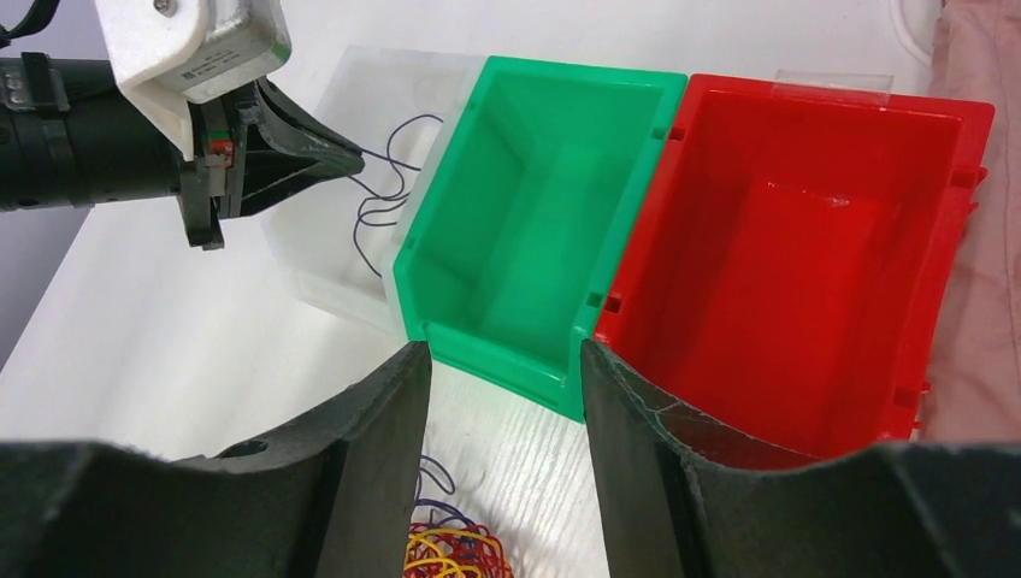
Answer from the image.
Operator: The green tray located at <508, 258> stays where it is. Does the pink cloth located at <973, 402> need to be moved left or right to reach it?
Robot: left
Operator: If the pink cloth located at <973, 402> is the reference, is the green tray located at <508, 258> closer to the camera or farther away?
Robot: farther
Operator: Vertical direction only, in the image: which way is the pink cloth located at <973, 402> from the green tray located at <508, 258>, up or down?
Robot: down
